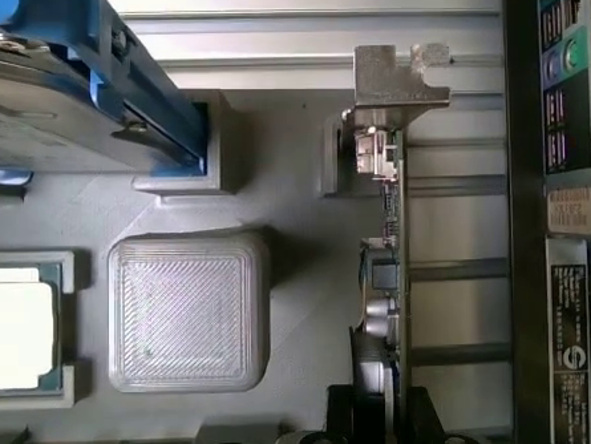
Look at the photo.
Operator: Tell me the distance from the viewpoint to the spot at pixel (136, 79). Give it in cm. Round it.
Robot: 12 centimetres
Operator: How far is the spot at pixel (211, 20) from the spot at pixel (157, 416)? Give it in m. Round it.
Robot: 0.18 metres
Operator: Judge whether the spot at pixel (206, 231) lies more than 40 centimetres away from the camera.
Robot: no
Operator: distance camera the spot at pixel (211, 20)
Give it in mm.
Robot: 241 millimetres
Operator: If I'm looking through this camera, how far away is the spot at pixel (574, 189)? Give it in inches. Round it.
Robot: 8 inches
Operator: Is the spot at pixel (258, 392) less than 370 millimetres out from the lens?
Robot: yes
